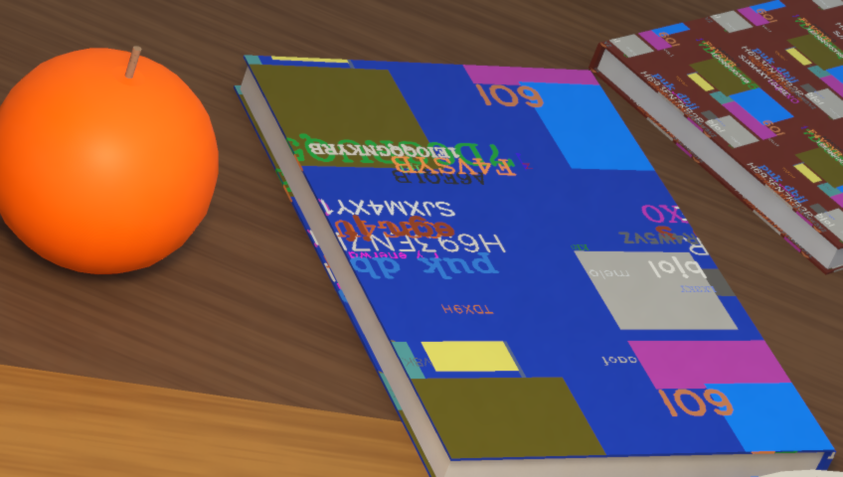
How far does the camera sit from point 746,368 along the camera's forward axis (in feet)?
3.117

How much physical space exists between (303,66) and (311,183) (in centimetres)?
6.7

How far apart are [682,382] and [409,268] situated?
9.2 cm

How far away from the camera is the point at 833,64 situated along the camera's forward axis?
3.704ft

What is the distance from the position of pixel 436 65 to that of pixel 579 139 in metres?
0.056

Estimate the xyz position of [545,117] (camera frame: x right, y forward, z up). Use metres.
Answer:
(0.043, 1.032, 0.041)

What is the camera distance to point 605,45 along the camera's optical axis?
1088mm

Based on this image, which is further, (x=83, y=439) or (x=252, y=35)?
(x=252, y=35)

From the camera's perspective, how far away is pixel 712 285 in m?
0.981

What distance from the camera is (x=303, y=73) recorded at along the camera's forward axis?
100.8 centimetres

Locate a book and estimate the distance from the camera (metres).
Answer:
(523, 274), 0.953 metres

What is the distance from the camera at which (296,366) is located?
0.905 metres

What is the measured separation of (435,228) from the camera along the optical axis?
959mm

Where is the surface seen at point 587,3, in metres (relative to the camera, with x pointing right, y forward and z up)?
(0.062, 1.134, 0.089)

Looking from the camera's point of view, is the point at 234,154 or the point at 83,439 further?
the point at 234,154

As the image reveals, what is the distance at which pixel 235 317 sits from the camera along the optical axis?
0.915m

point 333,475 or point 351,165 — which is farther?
point 351,165

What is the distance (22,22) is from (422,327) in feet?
0.626
